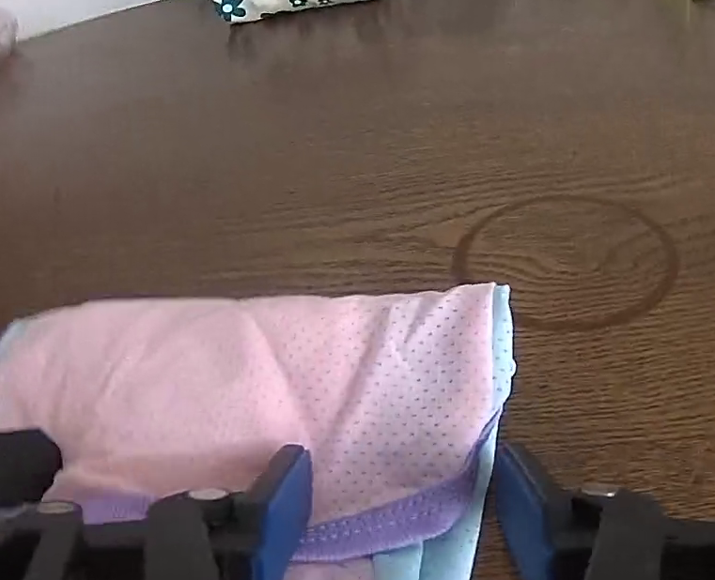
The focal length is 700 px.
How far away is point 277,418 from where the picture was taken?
0.16m

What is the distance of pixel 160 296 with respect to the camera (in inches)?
10.48

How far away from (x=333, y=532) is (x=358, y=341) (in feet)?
0.15

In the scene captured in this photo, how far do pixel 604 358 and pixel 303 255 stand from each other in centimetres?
12.2

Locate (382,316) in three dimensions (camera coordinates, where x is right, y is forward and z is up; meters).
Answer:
(0.006, 0.171, -0.007)

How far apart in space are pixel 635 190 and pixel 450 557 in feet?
0.59

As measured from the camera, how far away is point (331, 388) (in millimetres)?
162

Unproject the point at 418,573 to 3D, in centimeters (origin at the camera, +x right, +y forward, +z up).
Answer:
(1.2, 13.7, -5.9)

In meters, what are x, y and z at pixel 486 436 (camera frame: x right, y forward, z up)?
(0.028, 0.150, -0.032)

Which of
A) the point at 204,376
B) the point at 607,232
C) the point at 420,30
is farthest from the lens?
the point at 420,30

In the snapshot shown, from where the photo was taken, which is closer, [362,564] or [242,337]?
[362,564]

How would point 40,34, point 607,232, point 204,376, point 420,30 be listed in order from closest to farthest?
point 204,376, point 607,232, point 420,30, point 40,34

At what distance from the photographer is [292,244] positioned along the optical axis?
27.5 centimetres

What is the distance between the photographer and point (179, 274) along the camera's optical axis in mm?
275

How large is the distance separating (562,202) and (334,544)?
0.17 meters

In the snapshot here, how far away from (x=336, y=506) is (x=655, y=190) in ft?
0.61

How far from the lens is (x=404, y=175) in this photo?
30.4cm

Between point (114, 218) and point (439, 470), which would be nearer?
point (439, 470)

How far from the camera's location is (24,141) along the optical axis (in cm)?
46.7

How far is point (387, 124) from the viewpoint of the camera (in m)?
0.35

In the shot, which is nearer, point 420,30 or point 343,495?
point 343,495

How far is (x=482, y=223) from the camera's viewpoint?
261 millimetres

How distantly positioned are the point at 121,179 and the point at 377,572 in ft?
0.95
